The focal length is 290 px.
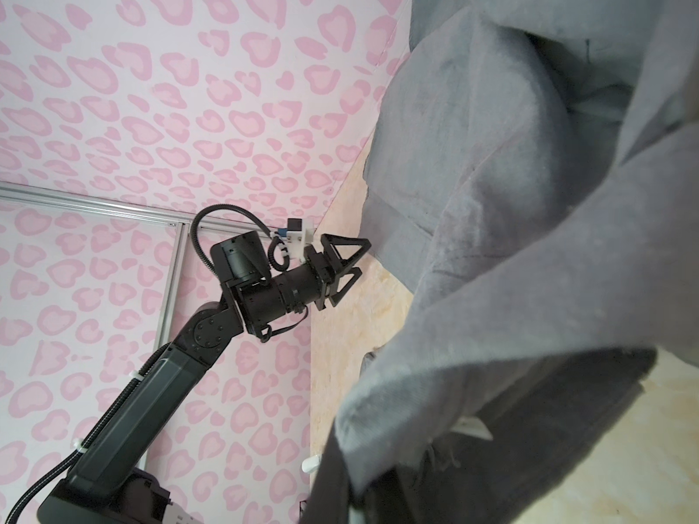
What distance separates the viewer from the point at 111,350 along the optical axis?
0.752 metres

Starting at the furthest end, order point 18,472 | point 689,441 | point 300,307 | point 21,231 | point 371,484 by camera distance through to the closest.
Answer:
point 21,231 > point 18,472 > point 300,307 > point 689,441 > point 371,484

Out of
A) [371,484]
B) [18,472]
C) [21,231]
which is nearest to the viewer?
[371,484]

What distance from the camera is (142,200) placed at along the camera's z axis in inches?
33.42

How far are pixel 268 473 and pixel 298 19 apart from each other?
37.33 inches

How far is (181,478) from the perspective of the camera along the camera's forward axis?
2.347 feet

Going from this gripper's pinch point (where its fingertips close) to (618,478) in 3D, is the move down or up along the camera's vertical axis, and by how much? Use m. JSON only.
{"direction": "down", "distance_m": 0.076}

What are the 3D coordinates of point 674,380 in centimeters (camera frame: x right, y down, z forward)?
(18.3, 6.3, 16.2)

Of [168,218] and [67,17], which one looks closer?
[67,17]

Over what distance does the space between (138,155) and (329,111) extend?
1.550 ft

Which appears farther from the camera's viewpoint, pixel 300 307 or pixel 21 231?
pixel 21 231

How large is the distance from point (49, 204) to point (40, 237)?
86 millimetres

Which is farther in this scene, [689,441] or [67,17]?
[67,17]

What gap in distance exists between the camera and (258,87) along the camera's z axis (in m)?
0.560

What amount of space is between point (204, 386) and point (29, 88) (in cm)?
69.6

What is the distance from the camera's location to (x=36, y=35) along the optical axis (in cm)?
48.3

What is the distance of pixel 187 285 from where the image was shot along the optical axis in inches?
34.16

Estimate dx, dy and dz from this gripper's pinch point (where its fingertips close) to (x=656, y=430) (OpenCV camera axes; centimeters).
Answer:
(17.8, 4.0, 7.2)

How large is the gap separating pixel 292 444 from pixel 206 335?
0.598m

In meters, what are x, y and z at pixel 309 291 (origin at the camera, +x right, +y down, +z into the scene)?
(-0.058, 0.041, 0.437)

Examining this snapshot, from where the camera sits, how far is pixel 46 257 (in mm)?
767

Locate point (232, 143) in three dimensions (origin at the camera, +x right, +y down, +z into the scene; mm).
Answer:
(-267, -254, 677)

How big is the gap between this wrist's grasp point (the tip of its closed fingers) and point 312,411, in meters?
0.762

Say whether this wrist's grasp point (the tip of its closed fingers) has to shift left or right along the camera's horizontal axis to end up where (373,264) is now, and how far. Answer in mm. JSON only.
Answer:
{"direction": "right", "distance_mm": 44}

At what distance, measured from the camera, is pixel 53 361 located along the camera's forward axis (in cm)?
70.5

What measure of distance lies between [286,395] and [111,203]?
71.6cm

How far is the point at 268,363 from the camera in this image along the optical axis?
2.886 feet
